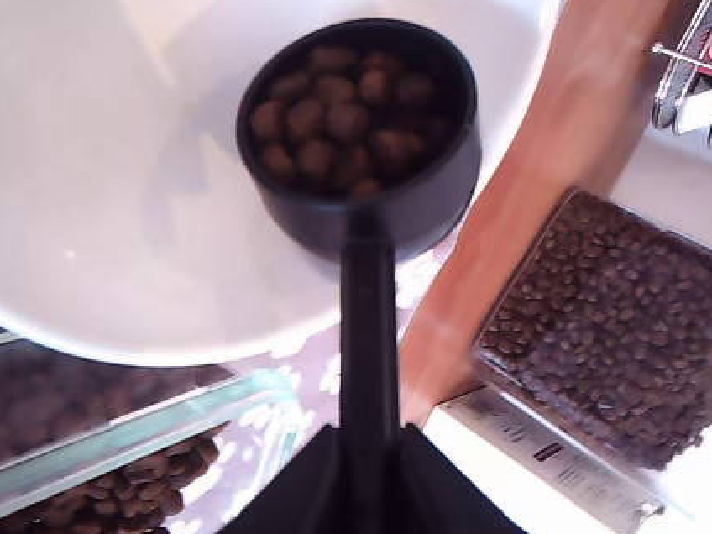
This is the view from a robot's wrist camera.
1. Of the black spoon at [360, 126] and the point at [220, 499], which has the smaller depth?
black spoon at [360, 126]
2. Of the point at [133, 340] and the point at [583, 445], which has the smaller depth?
point at [133, 340]
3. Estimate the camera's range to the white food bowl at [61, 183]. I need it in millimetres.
140
